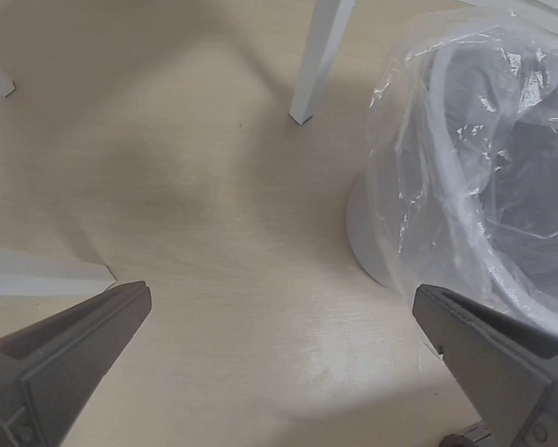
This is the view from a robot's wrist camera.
Query: How far are the spot at column 174, row 83 and the spot at column 348, row 341 from each other?
A) 97.9 cm
B) 41.6 cm
C) 63.8 cm
Result: B)
Query: Can you tell if the spot at column 443, row 303 is more than 5 cm away from the camera?
A) Yes
B) No
Result: A)
Query: distance from the spot at column 144, row 342 to the spot at column 196, row 139?
A) 15.5 cm
B) 25.9 cm
Result: B)
Query: What is the true 3D distance from the spot at column 27, row 122 to the spot at column 350, row 229?
A) 80.9 cm
B) 49.8 cm
Result: B)
Query: The spot at column 174, row 83 is how far from the camera?
A) 37.8 cm
B) 62.7 cm
Result: A)
